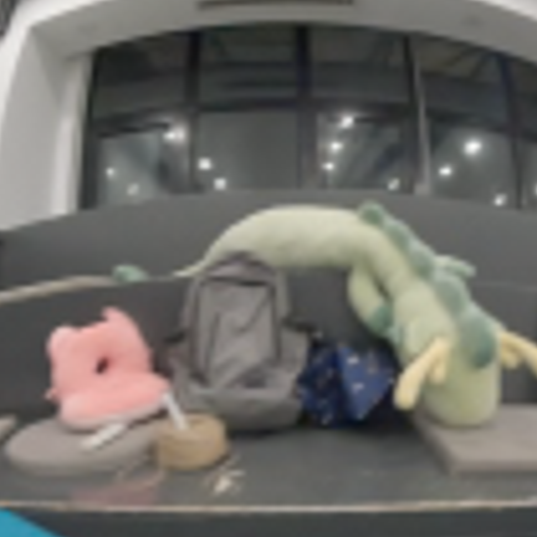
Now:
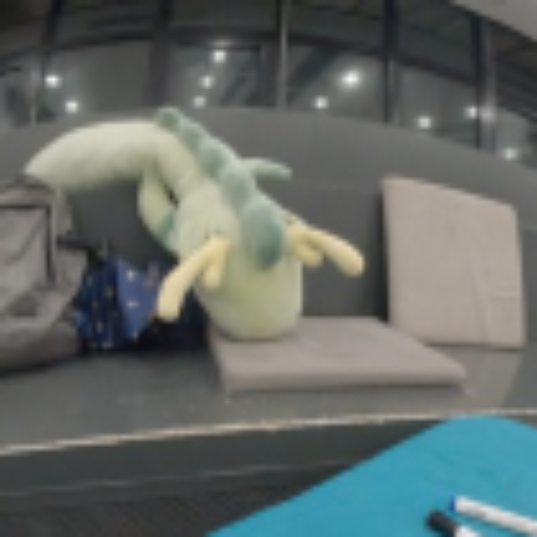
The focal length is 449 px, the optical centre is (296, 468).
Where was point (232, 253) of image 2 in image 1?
[453, 353]
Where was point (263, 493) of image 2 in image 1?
out of view
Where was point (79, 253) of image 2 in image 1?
[302, 333]
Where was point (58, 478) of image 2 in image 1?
[328, 535]
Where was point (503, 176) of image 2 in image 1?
out of view
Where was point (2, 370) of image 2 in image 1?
[228, 432]
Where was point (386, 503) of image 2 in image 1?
out of view
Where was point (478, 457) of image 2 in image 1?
out of view
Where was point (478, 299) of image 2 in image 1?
out of view
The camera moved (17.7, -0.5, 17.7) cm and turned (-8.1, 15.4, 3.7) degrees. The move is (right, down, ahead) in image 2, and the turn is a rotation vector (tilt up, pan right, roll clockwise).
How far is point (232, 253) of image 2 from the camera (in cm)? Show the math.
Same point in image 1: (453, 353)
Lens distortion: too large to triangulate
Depth ≈ 71.8 cm
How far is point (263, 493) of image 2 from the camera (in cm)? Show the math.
Same point in image 1: out of view, so can't triangulate
Depth ≈ 62.9 cm
